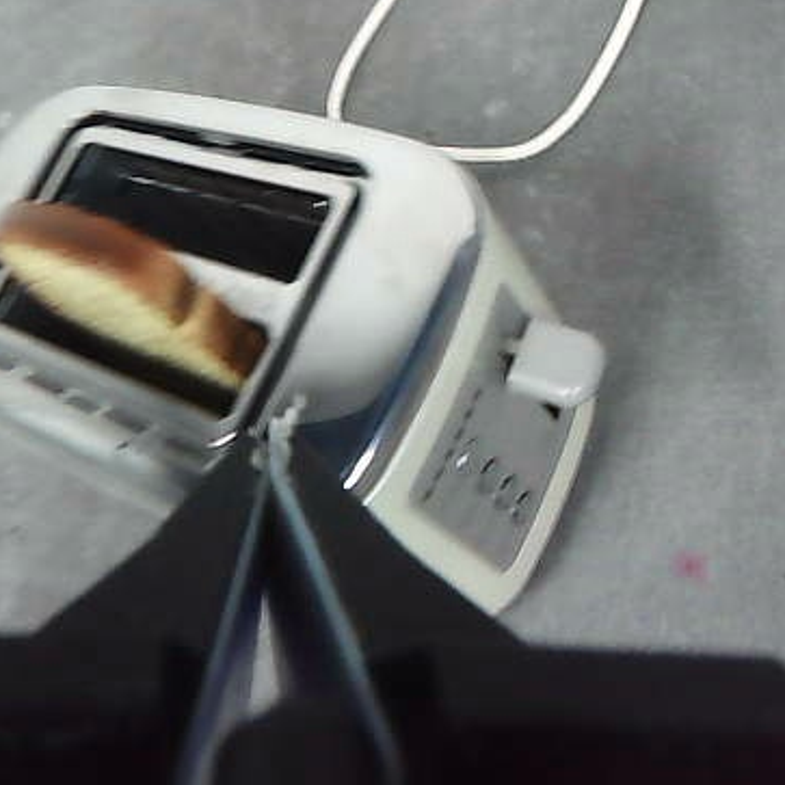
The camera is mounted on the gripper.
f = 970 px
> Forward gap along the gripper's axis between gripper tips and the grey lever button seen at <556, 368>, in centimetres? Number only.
17.8
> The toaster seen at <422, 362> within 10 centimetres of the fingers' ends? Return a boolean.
False
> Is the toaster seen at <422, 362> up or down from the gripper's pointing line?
down
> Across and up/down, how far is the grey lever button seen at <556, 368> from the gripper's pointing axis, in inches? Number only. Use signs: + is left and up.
(-3.6, -3.1)
